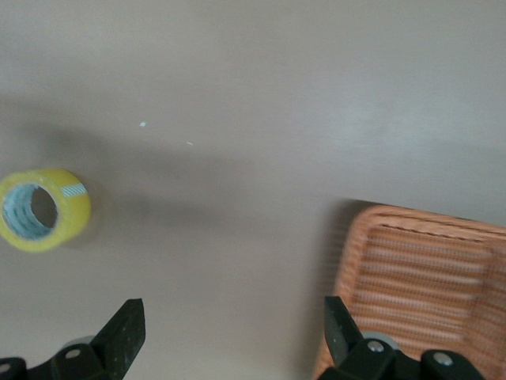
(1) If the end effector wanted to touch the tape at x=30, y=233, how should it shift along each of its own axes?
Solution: left by 296 mm, down by 28 mm, forward by 255 mm
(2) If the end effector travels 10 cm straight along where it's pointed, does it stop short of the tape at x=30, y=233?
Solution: yes
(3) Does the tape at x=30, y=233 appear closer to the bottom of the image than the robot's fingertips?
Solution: no
